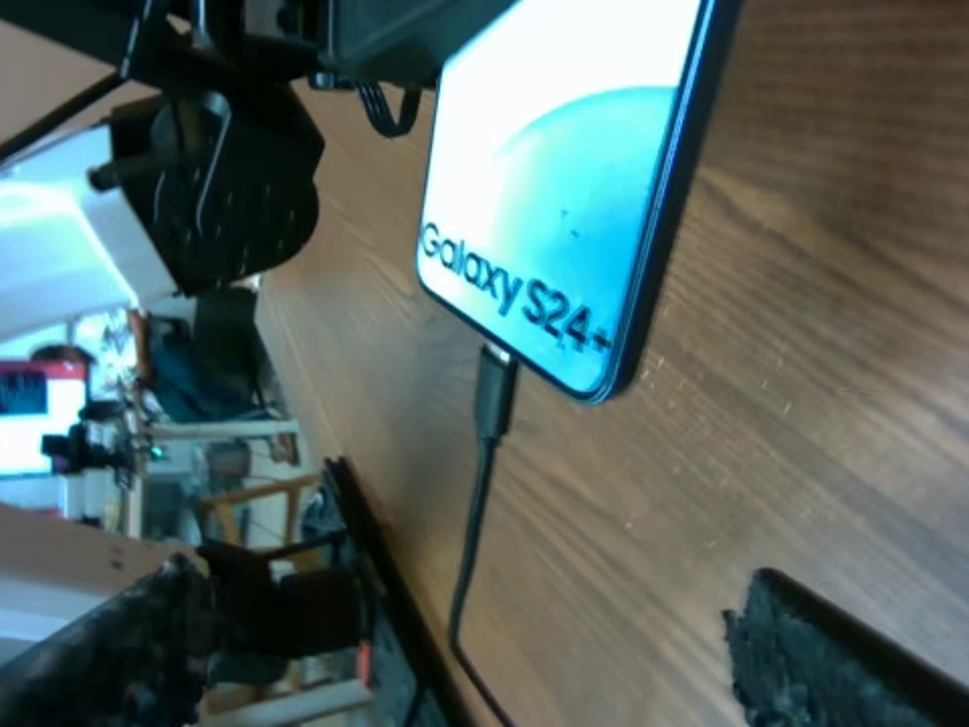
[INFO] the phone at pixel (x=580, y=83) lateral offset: Right: 0.016 metres.
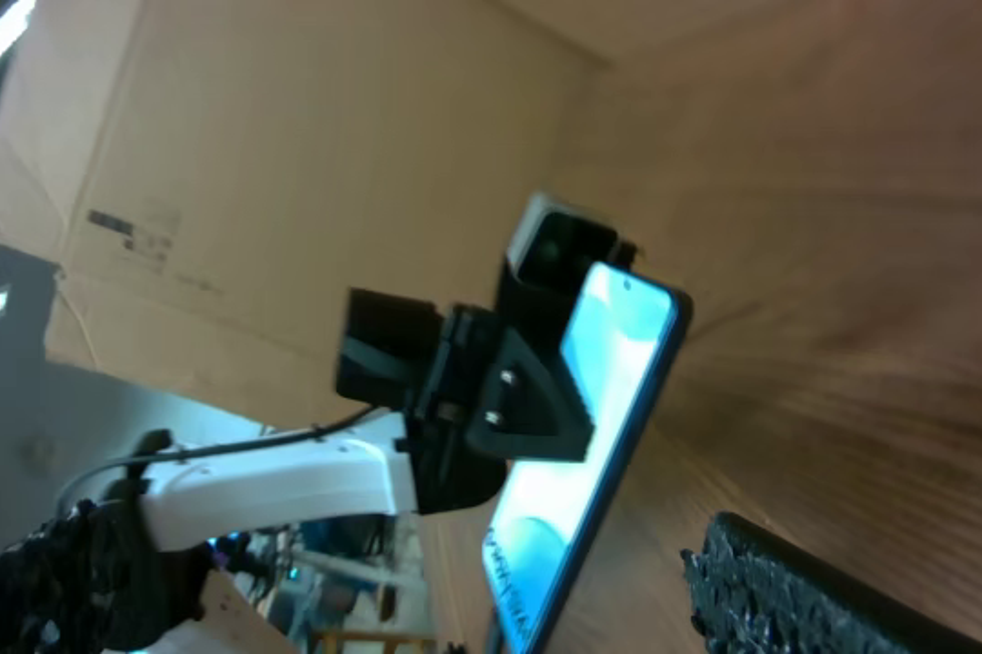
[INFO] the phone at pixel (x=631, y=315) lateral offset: Right: 0.078 metres.
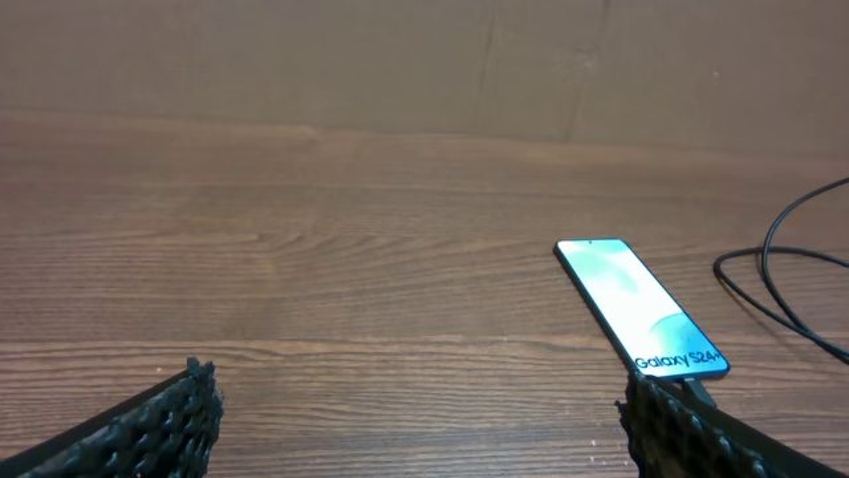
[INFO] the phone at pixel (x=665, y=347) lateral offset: Right: 0.178 metres.
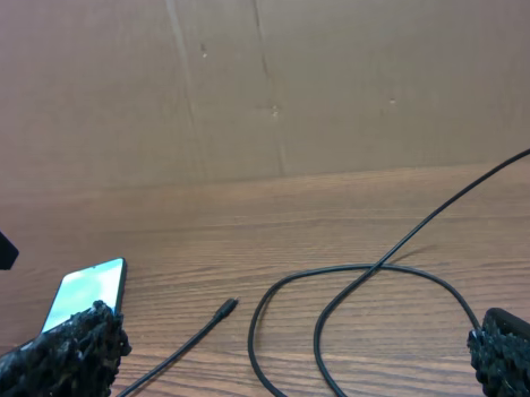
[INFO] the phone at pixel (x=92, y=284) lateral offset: Left: 0.250 metres.
